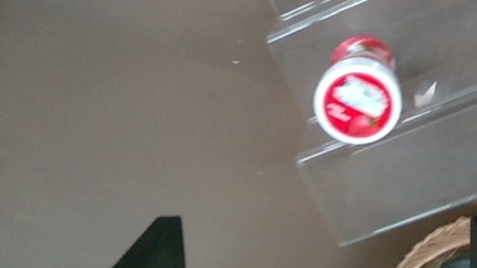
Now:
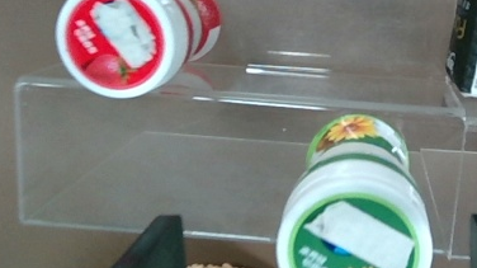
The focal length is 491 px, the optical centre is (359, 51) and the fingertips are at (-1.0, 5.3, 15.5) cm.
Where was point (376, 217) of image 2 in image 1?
out of view
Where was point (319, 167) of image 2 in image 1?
out of view
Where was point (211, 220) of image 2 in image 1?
[464, 189]
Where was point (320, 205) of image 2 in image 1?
out of view
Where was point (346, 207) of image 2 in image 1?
out of view
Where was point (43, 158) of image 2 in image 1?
[337, 200]
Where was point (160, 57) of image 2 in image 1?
[392, 102]
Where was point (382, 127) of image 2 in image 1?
out of view
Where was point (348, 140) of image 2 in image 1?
out of view
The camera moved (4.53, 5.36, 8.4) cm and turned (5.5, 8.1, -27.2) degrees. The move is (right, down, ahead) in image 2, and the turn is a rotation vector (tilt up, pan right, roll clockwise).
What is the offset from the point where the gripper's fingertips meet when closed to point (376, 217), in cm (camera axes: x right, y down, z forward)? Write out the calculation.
In image 1: out of view, so can't triangulate
Depth ≈ 16.7 cm
Right of the camera = (x - centre x) * depth / focal length = (376 - 359) * 16.7 / 491 = 0.6 cm
Down from the camera = (y - centre y) * depth / focal length = (217 - 51) * 16.7 / 491 = 5.6 cm
From the fingertips = (right, down, depth) - fingertips = (0.6, 5.6, 16.7) - (-1.0, 5.3, 15.5) = (1.6, 0.3, 1.2) cm
Is that point where the fingertips would close? maybe
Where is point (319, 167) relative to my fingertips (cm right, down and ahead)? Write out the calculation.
In image 1: out of view, so can't triangulate
Depth ≈ 18.6 cm
Right of the camera = (x - centre x) * depth / focal length = (319 - 359) * 18.6 / 491 = -1.5 cm
Down from the camera = (y - centre y) * depth / focal length = (167 - 51) * 18.6 / 491 = 4.4 cm
From the fingertips = (right, down, depth) - fingertips = (-1.5, 4.4, 18.6) - (-1.0, 5.3, 15.5) = (-0.5, -0.9, 3.1) cm
Is that point where the fingertips would close? no
